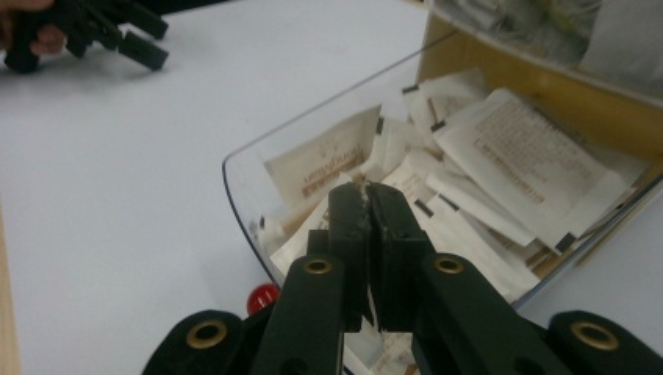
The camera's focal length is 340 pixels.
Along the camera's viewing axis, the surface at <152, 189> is 22.3 centimetres out.
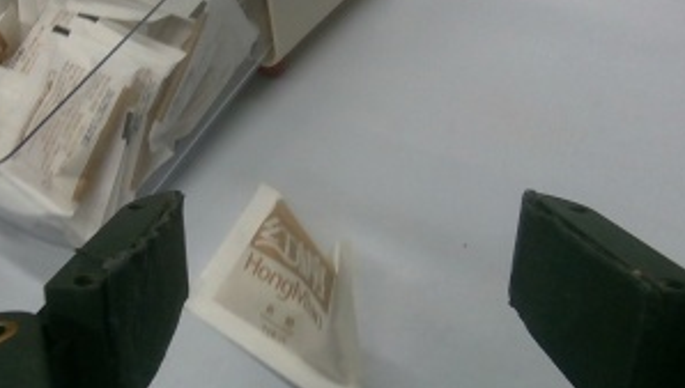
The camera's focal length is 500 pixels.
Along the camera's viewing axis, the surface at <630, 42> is 25.8 centimetres out.
